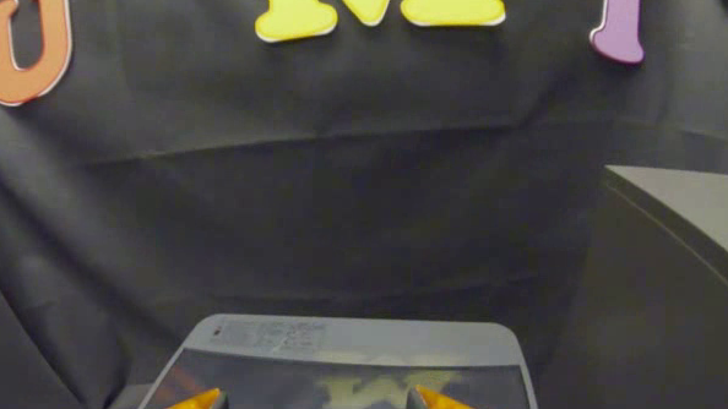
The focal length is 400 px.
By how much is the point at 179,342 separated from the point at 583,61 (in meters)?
1.045

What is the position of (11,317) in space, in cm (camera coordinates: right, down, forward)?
(-81.8, 28.0, 60.2)

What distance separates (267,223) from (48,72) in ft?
1.819

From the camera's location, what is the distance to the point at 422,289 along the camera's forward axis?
2.347 feet

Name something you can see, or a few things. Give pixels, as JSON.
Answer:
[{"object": "lid", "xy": [314, 407]}]

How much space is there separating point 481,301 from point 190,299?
58.6cm

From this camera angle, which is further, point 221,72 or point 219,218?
point 219,218

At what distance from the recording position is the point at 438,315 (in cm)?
74.2

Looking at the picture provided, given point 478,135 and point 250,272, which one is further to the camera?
point 250,272

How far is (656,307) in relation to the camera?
0.198 meters

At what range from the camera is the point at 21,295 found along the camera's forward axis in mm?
678

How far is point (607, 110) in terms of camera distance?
57.5cm

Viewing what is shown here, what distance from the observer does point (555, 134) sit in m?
0.593

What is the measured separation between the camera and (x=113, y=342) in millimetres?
787

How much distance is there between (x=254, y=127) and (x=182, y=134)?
12.5 centimetres

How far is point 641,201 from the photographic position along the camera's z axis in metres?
0.229

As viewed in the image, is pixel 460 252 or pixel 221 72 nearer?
pixel 221 72

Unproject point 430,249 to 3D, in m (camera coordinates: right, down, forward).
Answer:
(0.117, 0.088, 0.680)
